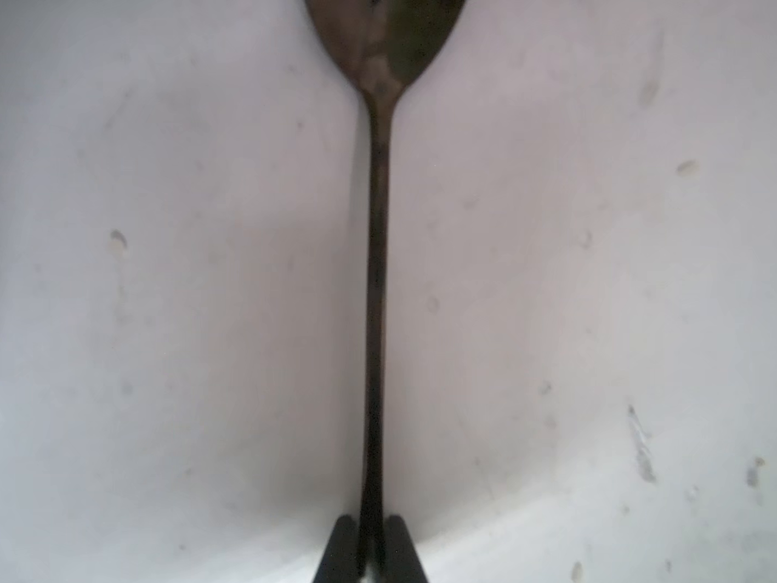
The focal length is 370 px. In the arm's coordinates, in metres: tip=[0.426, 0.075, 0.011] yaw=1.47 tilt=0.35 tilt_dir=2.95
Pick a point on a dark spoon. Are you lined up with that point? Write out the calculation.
Dark spoon: at (375, 285)
Where the gripper would land: (370, 535)
Error right in the image ~ 0.000 m
Error up in the image ~ 0.060 m
Image right, in the arm's axes = (cos(yaw), sin(yaw)) = (cos(1.47), sin(1.47)) = (0.101, 0.995)
Image up, in the arm's axes = (-sin(yaw), cos(yaw)) = (-0.995, 0.101)
Move = error right * image right + error up * image up = 0.000 * (0.101, 0.995) + 0.060 * (-0.995, 0.101) = (-0.060, 0.006) m
Target = tip + move = (0.426, 0.075) + (-0.060, 0.006) = (0.366, 0.081) m
Length of the move = sqrt((-0.060)**2 + 0.006**2) = 0.060 m
Lined up (within 0.02 m)? 0.060 >= 0.02, so no
